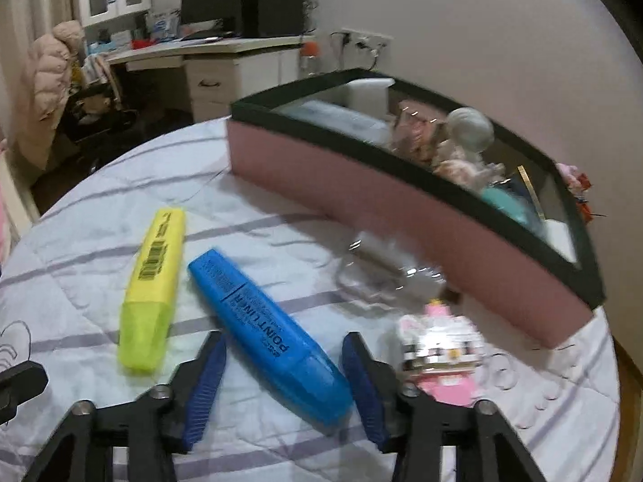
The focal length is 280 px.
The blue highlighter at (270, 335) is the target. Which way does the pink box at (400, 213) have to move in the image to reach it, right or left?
Left.
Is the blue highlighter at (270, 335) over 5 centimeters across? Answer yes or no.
No.
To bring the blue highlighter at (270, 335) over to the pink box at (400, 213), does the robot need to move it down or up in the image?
Up.
